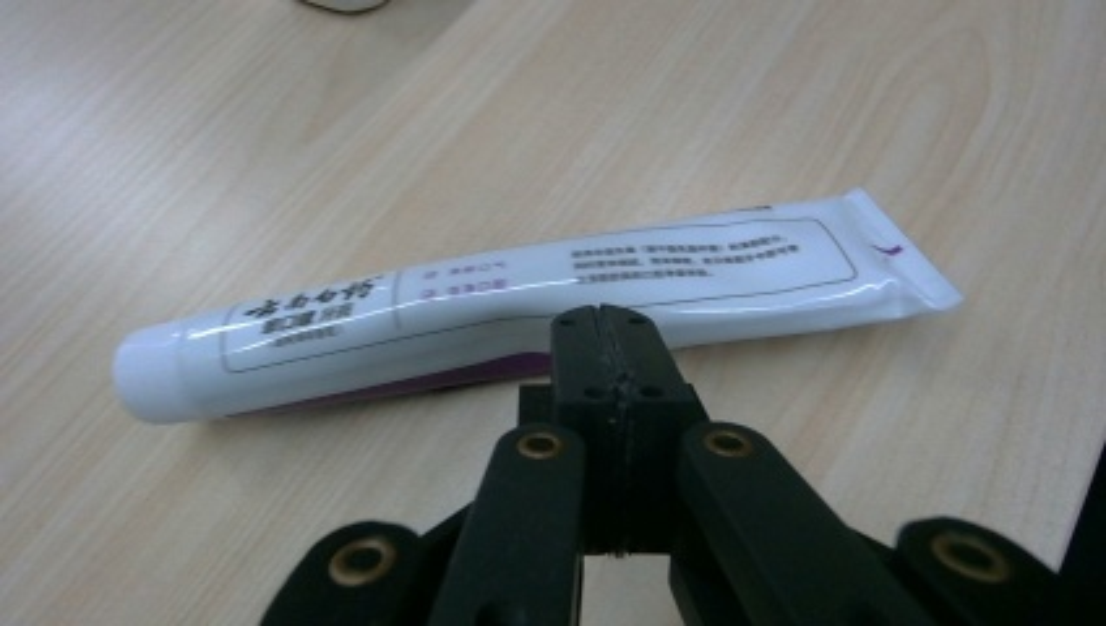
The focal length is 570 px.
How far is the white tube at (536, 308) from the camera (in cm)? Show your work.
Physical size ≈ 20.1 cm
Opposite edges: (114, 375), (916, 248)
Size in pixels = √((916 - 114)² + (375 - 248)²) = 812 px
Depth = focal length × physical size / size in pixels = 570 × 20.1 / 812 = 14.1 cm
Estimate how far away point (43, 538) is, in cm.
15.6
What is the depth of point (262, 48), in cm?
24.2
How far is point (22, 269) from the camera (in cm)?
20.7
